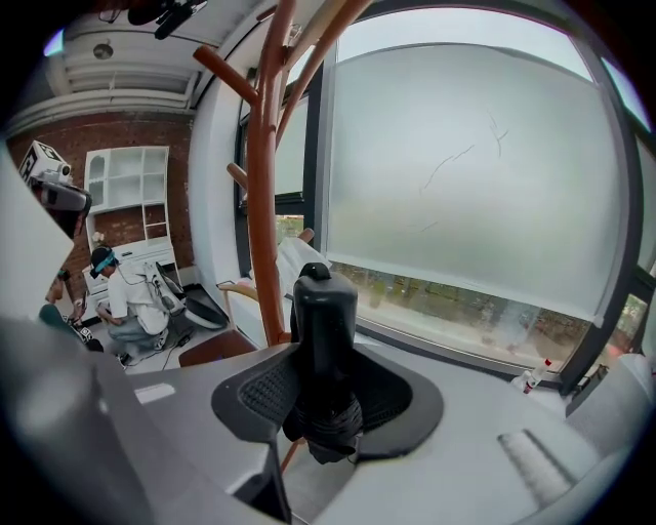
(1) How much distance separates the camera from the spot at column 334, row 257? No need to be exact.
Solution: about 91cm
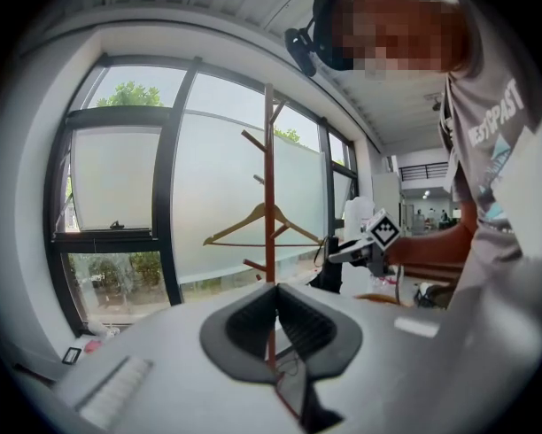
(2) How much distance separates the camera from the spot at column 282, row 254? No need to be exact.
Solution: about 132cm
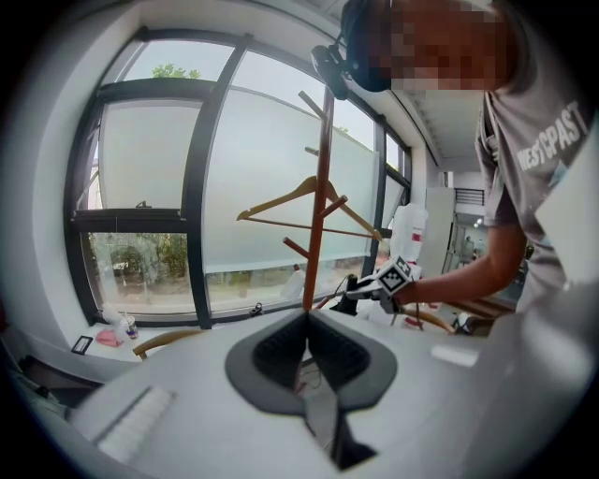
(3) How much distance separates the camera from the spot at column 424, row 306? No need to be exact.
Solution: about 119cm
